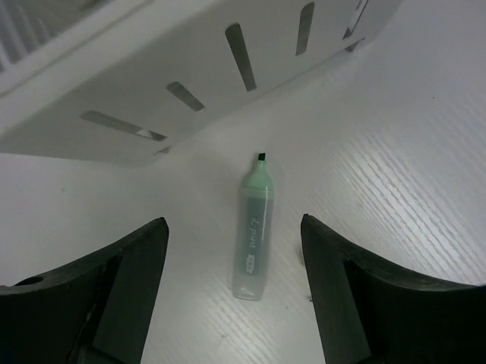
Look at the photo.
Sighting down the gripper, is the pale green tube at pixel (257, 192) within 2.7 cm of that line? (Y/N)
Answer:
N
Would moving the gripper 12 cm in its pointing direction leave it still before the pale green tube at pixel (257, 192)? (Y/N)
Answer:
N
Before grasping the white slatted two-compartment box at pixel (108, 81), does the gripper need to go left? (Y/N)
Answer:
Y
In the direction the gripper is pointing, how far off is the white slatted two-compartment box at pixel (108, 81), in centimetres? Reply in plain English.
Answer:
In the gripper's forward direction, the gap from the tips to the white slatted two-compartment box at pixel (108, 81) measures 1.0 cm.
